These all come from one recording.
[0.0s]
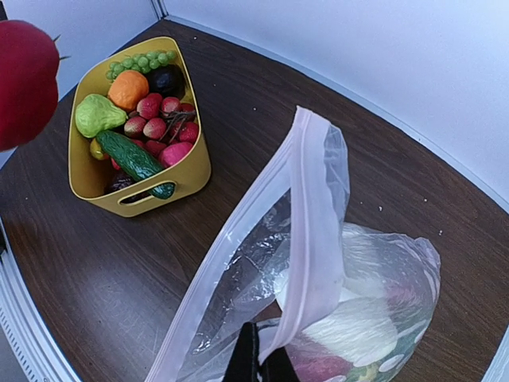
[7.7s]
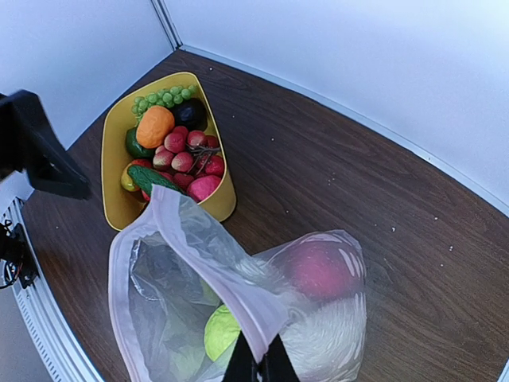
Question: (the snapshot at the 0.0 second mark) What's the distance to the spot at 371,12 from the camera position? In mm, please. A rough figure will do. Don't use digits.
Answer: Three hundred thirty-four millimetres.

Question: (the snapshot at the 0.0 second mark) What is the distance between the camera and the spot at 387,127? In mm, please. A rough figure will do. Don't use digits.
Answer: Four hundred forty-seven millimetres.

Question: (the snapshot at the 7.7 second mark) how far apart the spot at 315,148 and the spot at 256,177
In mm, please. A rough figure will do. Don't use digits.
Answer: One hundred twenty-five millimetres.

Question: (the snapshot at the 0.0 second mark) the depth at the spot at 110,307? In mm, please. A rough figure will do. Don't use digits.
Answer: Three hundred fifty-three millimetres.

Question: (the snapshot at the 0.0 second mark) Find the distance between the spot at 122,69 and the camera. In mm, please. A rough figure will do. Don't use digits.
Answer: Four hundred twenty-seven millimetres.

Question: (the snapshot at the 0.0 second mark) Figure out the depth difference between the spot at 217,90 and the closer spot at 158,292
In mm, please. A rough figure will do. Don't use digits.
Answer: One hundred fifty-three millimetres.

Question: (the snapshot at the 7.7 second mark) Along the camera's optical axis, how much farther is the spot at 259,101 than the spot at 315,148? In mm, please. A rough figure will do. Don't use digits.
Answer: Eighty-three millimetres.

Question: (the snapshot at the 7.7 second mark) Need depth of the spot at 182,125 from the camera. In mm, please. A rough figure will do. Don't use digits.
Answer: Five hundred three millimetres.

